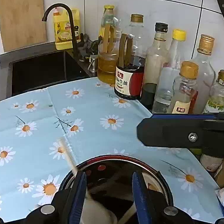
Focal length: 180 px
In camera coordinates, the spot at (x=1, y=200) has a depth of twenty-eight centimetres.
In this image, the depth of the white spoon @ (x=95, y=220) is roughly thirteen centimetres.
The image puts the spot at (x=183, y=88) at a depth of thirty-four centimetres.
In the depth comparison of the spot at (x=111, y=90) and the spot at (x=158, y=66), the closer one is the spot at (x=158, y=66).
Along the camera's viewing axis, the spot at (x=17, y=21) is eighty centimetres out.
